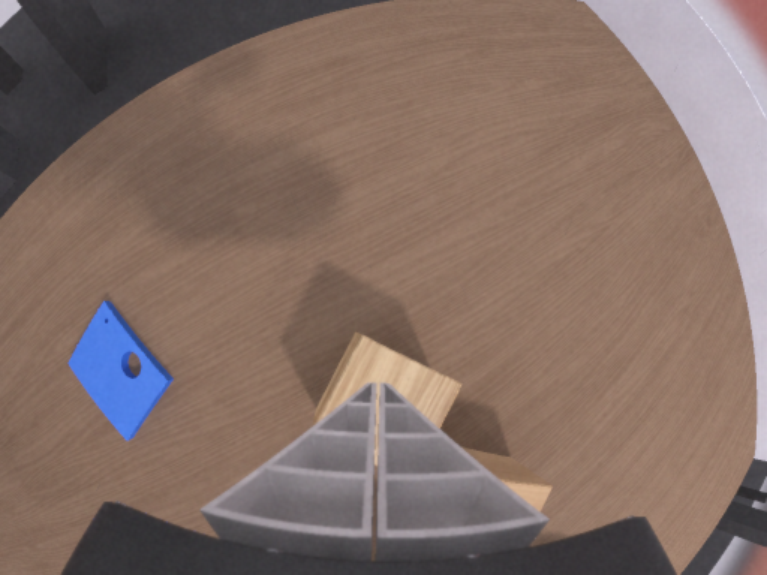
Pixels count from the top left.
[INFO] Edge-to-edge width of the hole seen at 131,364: 2 centimeters
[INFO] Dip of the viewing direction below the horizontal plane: 79 degrees
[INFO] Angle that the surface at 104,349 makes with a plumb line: 90 degrees
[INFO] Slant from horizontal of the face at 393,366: 0 degrees
